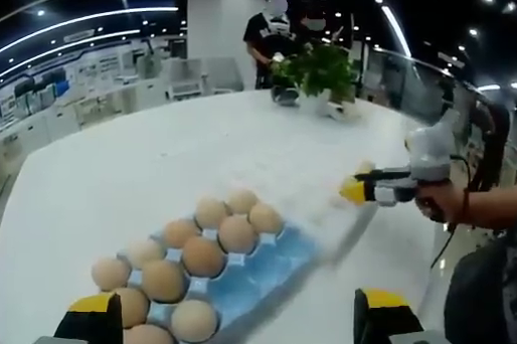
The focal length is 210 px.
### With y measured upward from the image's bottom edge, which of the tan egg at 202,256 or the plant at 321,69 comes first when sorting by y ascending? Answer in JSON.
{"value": "the tan egg"}

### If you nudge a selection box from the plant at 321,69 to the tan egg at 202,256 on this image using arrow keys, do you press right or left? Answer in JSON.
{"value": "left"}

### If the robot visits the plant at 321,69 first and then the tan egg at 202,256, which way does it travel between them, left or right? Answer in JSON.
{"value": "left"}

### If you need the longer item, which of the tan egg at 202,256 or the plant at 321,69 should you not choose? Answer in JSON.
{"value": "the tan egg"}

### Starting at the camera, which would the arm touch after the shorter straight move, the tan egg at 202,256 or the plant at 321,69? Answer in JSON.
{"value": "the tan egg"}

